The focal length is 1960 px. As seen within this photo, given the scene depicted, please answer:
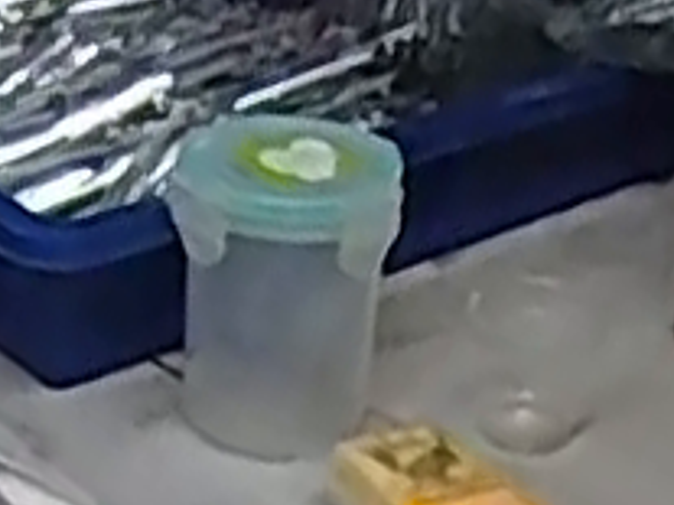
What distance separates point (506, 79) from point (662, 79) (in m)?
0.067

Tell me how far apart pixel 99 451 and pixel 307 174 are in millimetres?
126

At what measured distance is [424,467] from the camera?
0.632 metres

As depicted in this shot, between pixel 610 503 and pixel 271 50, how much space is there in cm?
26.3

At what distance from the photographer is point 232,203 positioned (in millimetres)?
639

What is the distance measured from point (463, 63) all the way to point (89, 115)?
0.189 m

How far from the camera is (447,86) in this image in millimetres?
858

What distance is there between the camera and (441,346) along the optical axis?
0.744 metres

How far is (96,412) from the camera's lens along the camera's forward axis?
703mm

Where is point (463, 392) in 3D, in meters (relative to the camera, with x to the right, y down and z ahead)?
(0.048, 0.053, 0.740)

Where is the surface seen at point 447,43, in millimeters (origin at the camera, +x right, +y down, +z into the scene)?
(48, -91, 859)

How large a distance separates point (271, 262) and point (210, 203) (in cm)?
2.9

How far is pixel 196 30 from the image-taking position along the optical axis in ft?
2.811

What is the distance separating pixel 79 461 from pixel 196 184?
0.113 m

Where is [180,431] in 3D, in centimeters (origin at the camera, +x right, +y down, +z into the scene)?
(-5.5, 6.3, 69.2)

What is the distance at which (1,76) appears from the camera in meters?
0.801

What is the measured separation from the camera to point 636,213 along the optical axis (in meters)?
0.877

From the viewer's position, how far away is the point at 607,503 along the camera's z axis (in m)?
0.658
